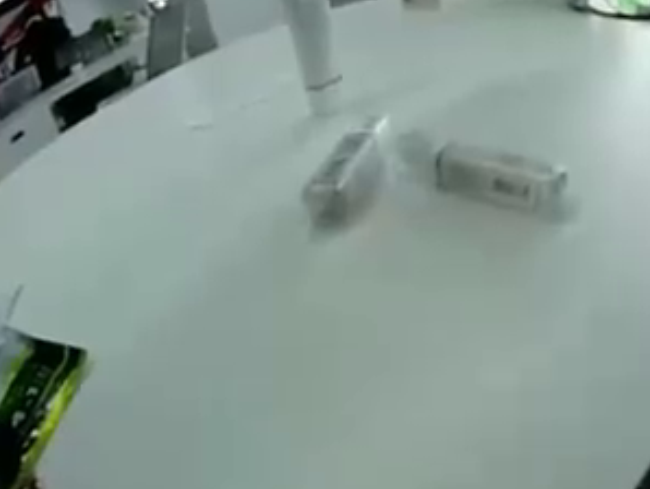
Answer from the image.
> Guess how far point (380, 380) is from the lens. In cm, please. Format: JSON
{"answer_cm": 20.2}
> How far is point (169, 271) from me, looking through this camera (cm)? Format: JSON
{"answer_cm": 32.3}
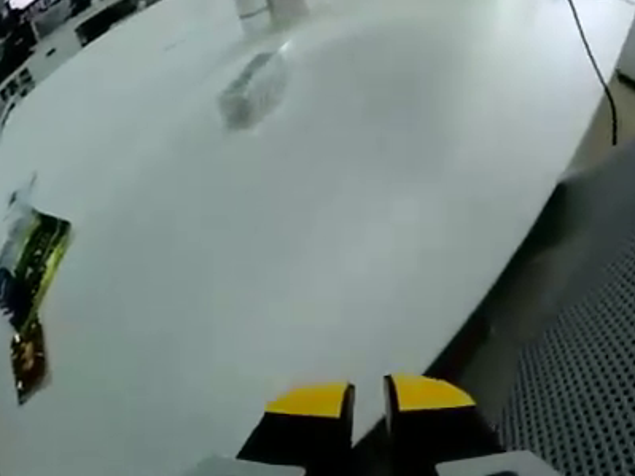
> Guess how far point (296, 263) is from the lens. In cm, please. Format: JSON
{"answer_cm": 19.4}
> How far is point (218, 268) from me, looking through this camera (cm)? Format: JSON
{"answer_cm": 20.2}
